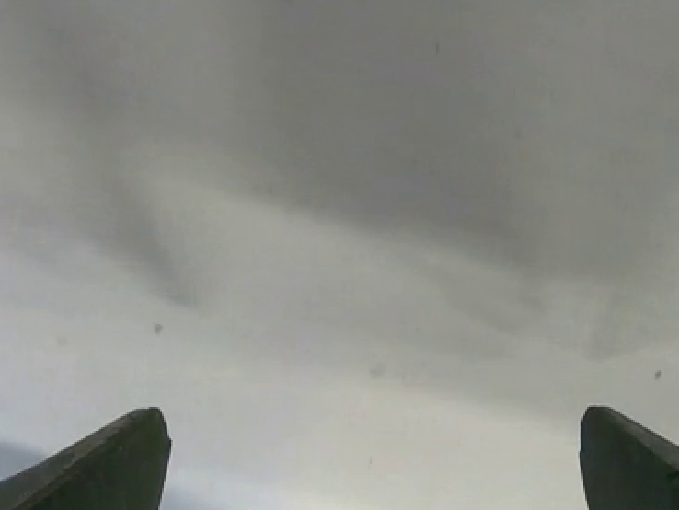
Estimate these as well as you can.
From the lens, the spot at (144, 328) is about 17.6 centimetres away.
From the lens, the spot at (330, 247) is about 14.5 centimetres away.
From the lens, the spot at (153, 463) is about 13.7 centimetres away.
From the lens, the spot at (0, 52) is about 12.5 centimetres away.
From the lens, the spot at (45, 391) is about 20.6 centimetres away.
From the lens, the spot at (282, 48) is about 11.5 centimetres away.
